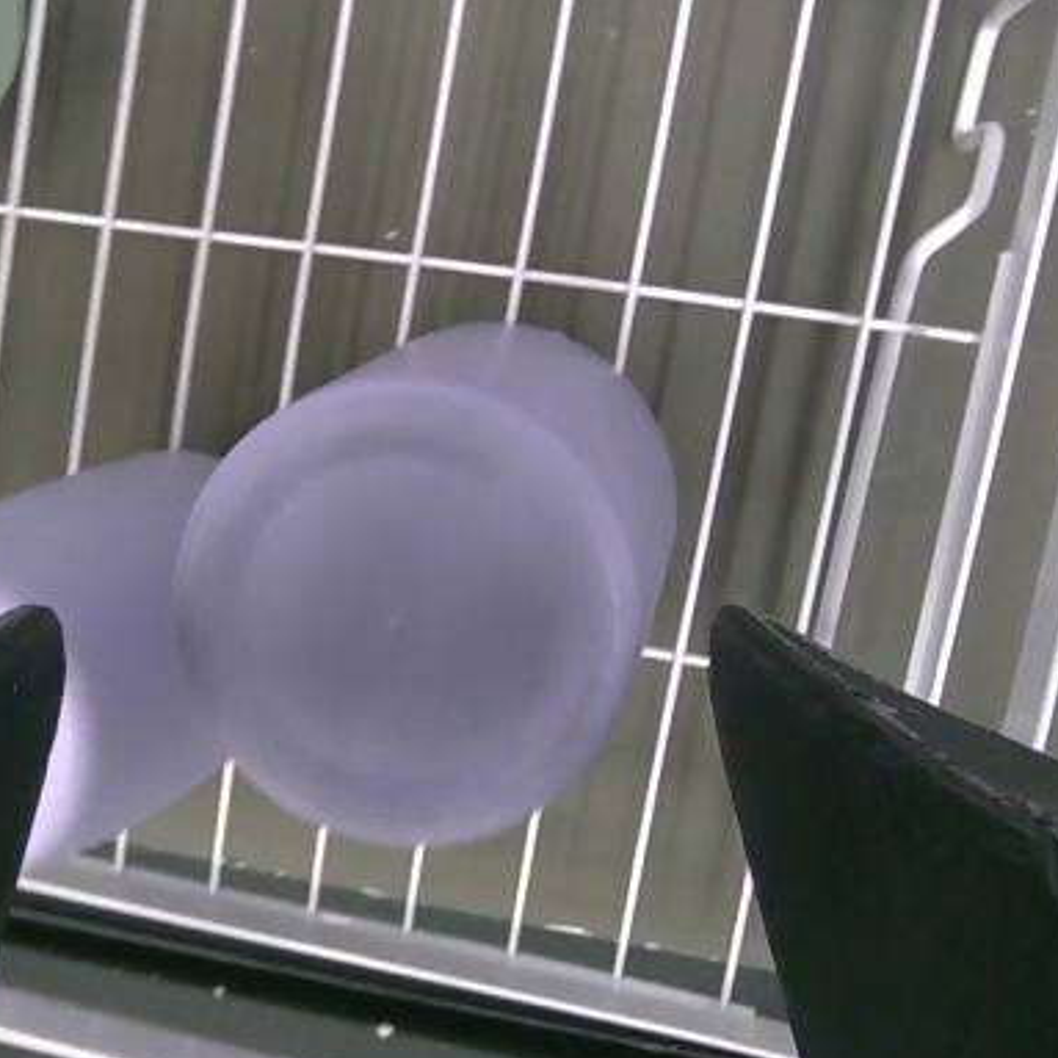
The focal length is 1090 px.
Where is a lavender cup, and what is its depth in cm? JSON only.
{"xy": [426, 556], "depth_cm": 13.4}
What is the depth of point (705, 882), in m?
0.30
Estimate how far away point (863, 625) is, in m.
0.29
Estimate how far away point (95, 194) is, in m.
0.32
